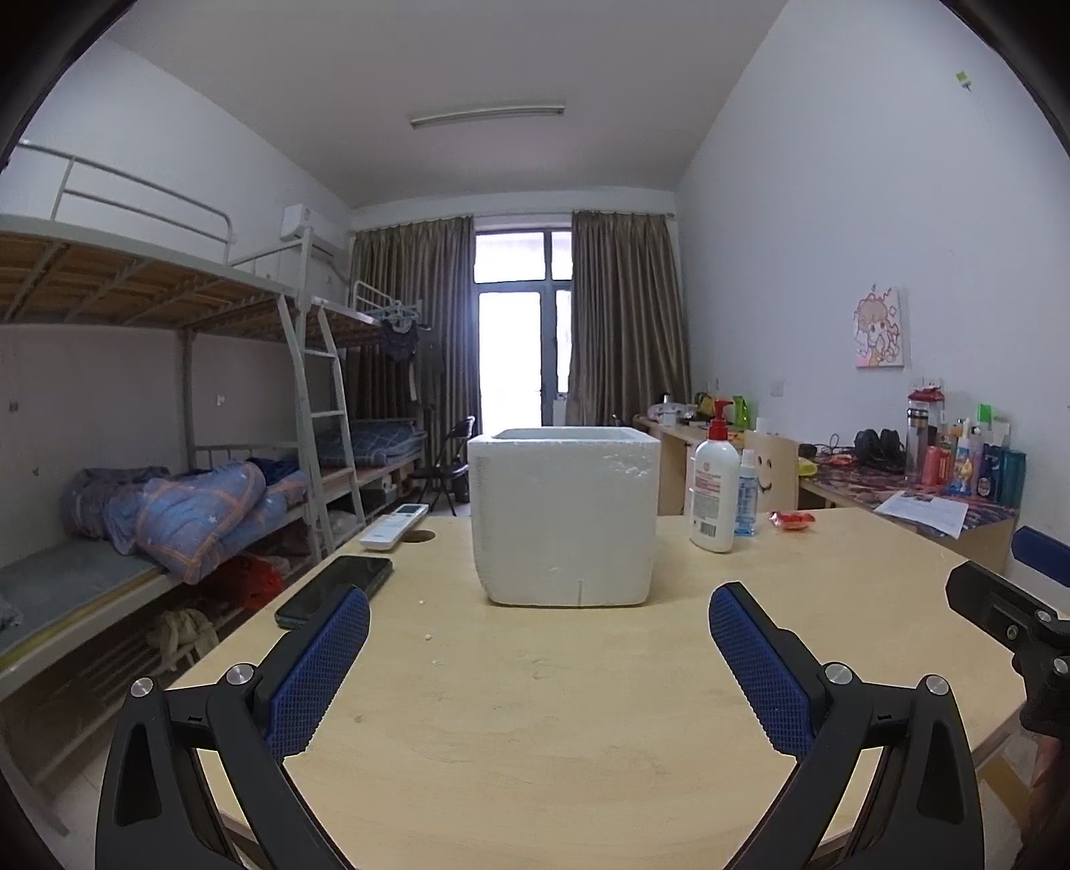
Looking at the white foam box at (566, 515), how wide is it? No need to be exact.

about 169 millimeters

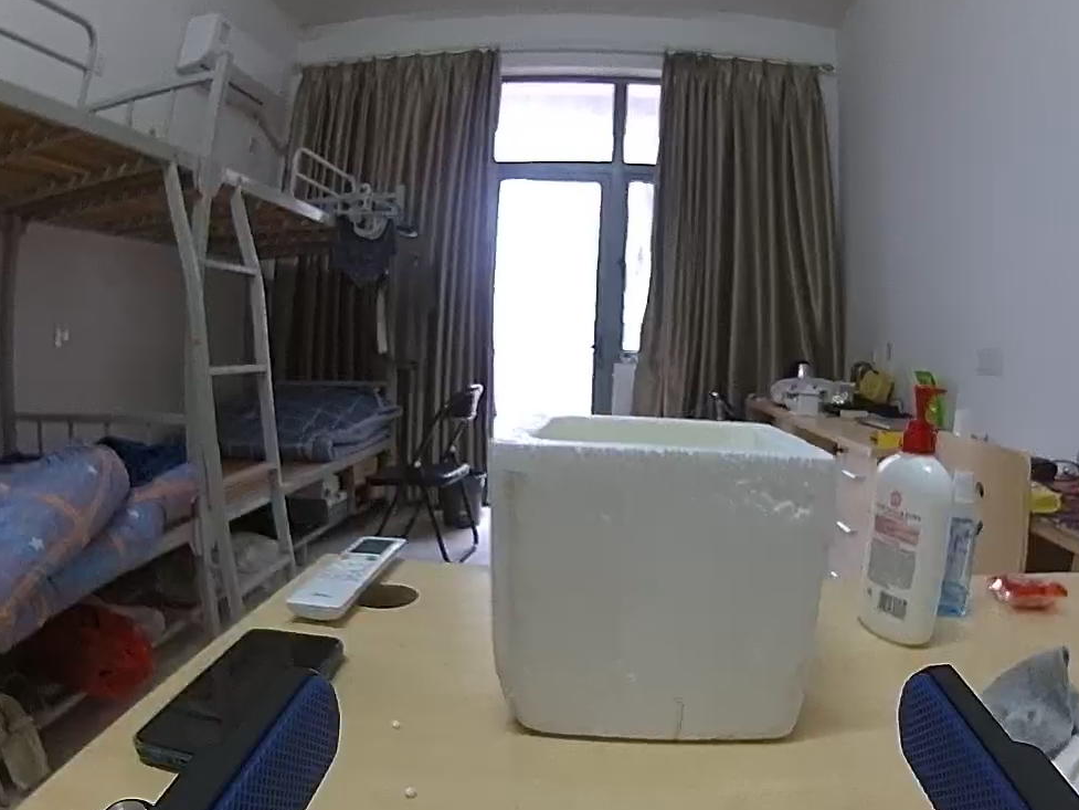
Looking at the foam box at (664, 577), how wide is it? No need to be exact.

about 171 millimeters

